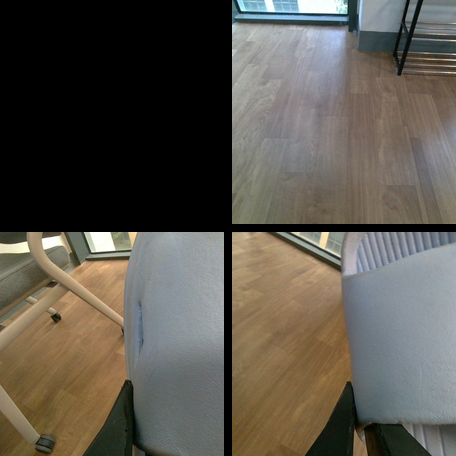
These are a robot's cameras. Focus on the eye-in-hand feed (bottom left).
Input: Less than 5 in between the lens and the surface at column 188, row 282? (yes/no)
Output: yes
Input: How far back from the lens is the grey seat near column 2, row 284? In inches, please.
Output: 18.4 in
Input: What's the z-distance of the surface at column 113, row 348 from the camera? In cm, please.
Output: 87.6 cm
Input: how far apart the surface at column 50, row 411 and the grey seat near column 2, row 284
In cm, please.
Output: 49.3 cm
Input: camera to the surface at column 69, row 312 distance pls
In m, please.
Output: 1.310 m
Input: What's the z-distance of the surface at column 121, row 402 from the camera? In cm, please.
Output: 6.9 cm
